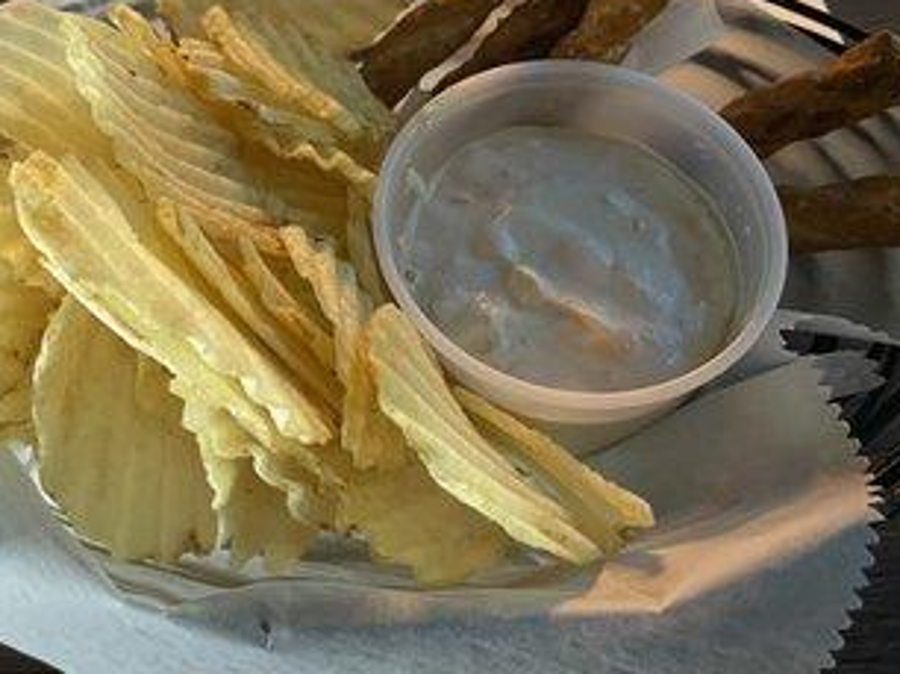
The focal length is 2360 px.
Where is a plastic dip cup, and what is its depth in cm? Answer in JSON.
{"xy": [607, 119], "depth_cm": 48.0}
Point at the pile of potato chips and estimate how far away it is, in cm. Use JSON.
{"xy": [192, 272], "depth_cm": 41.5}
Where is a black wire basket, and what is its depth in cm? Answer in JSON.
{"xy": [883, 422], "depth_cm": 45.1}
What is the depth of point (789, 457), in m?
0.435
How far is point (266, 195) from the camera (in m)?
0.447
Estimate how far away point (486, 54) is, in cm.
48.1
